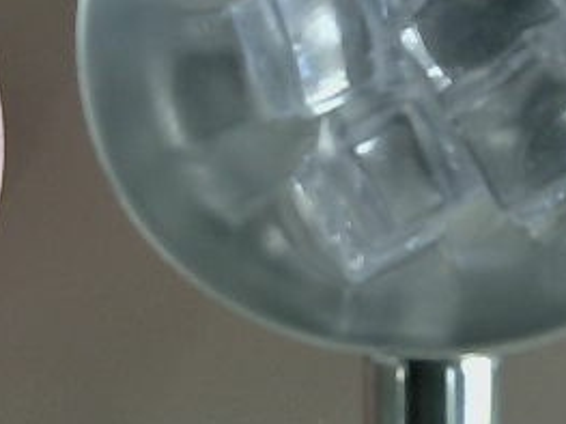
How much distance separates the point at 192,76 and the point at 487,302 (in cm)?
5.3

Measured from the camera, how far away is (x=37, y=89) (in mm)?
357

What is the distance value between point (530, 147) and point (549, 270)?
0.019 metres

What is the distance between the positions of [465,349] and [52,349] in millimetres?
263

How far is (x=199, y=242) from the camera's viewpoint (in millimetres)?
140

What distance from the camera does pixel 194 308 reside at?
35.4cm

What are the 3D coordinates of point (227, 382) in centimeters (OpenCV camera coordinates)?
(-2.0, 6.0, 35.5)

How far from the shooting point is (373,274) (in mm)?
143

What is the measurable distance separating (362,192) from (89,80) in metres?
0.042

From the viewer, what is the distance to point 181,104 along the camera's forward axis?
142mm

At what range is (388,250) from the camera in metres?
0.145

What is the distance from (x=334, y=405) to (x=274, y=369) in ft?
0.081

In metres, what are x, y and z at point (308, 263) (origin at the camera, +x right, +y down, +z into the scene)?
(0.004, 0.008, 0.145)

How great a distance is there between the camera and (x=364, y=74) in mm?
153

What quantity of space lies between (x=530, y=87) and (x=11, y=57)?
0.248 m

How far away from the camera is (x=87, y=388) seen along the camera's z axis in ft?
1.186

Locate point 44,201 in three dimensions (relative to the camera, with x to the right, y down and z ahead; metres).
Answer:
(-0.085, -0.004, 0.359)

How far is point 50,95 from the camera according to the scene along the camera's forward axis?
1.170 ft
